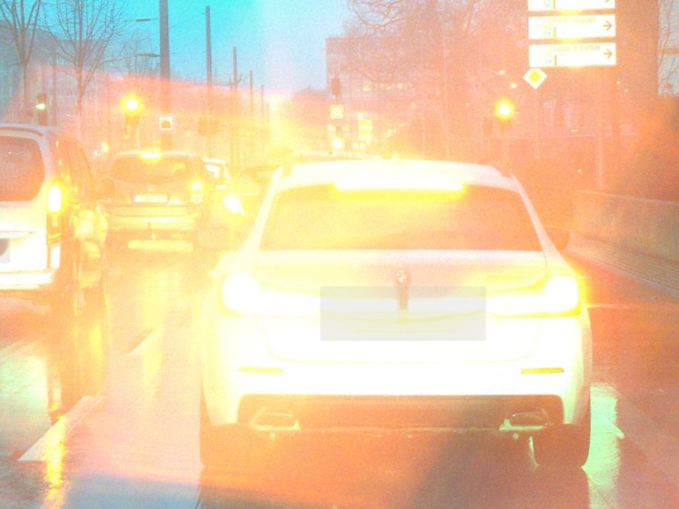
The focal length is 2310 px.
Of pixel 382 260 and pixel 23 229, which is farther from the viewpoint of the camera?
pixel 23 229

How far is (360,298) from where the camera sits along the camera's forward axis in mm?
9997

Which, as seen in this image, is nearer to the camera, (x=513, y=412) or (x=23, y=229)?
(x=513, y=412)

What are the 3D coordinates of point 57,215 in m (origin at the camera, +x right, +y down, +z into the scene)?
(-2.47, -0.34, 20.32)

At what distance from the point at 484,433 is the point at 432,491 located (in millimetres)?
336

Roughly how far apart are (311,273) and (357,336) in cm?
36

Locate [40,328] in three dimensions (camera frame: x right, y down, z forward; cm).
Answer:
(-262, 65, 2038)

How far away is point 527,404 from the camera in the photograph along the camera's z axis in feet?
32.8

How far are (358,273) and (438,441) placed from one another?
799 millimetres

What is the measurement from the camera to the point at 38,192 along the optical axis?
20343mm

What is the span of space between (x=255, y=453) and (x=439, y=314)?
100cm

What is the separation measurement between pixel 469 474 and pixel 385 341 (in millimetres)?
673

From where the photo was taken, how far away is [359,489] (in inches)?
393

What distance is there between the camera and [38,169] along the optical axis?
20339mm

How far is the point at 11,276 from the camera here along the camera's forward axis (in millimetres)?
20336

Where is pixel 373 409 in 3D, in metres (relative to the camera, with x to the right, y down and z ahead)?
(0.15, 0.66, 9.97)

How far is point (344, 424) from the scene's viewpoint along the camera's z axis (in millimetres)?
10060

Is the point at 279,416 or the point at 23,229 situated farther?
the point at 23,229

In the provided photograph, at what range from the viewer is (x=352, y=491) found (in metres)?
10.0

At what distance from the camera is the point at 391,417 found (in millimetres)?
10035

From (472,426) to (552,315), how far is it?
0.59 meters
